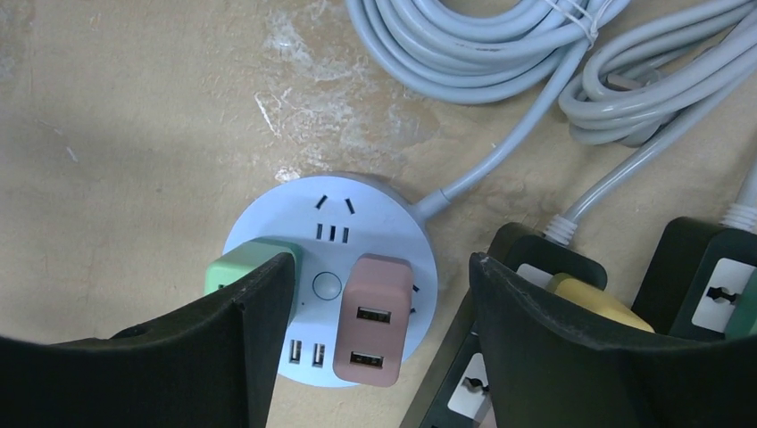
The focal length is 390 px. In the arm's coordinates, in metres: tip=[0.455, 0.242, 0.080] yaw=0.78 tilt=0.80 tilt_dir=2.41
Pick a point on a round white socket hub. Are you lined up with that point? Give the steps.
Round white socket hub: at (340, 214)
Where the gripper would land, going straight down: (386, 245)
Offset right in the picture ≈ -0.022 m
Offset up in the picture ≈ 0.015 m
Picture right, in the arm's axes = (cos(yaw), sin(yaw)) = (cos(0.78), sin(0.78)) = (0.711, 0.703)
Picture up, in the arm's axes = (-sin(yaw), cos(yaw)) = (-0.703, 0.711)
Move = offset right × picture right + offset up × picture up = -0.022 × (0.711, 0.703) + 0.015 × (-0.703, 0.711) = (-0.026, -0.005) m
Target = tip + move = (0.455, 0.242) + (-0.026, -0.005) = (0.429, 0.237) m
Length of the move = √((-0.026)² + (-0.005)²) = 0.026 m
Lined up (within 0.02 m)? 0.026 ≥ 0.02, so no
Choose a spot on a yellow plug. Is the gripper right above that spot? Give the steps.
Yellow plug: at (571, 289)
Where the gripper would land, going straight down: (386, 245)
Offset right in the picture ≈ 0.077 m
Offset up in the picture ≈ -0.014 m
Picture right, in the arm's axes = (cos(yaw), sin(yaw)) = (cos(0.78), sin(0.78)) = (0.711, 0.703)
Picture up, in the arm's axes = (-sin(yaw), cos(yaw)) = (-0.703, 0.711)
Move = offset right × picture right + offset up × picture up = 0.077 × (0.711, 0.703) + (-0.014) × (-0.703, 0.711) = (0.065, 0.044) m
Target = tip + move = (0.455, 0.242) + (0.065, 0.044) = (0.520, 0.286) m
Length of the move = √(0.065² + 0.044²) = 0.078 m
Lined up (within 0.02 m)? 0.078 ≥ 0.02, so no
